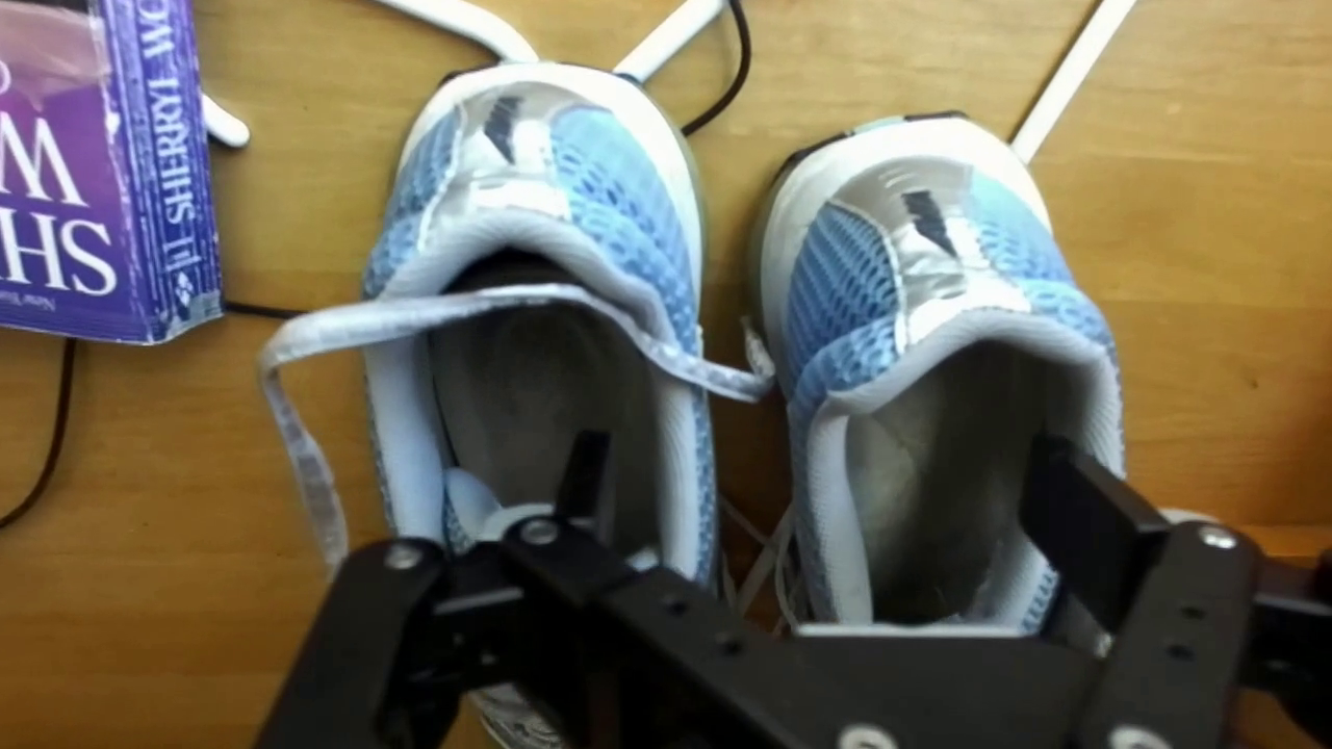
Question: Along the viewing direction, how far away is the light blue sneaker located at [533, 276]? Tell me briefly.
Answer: Along the camera's viewing axis, the light blue sneaker located at [533, 276] is 135mm out.

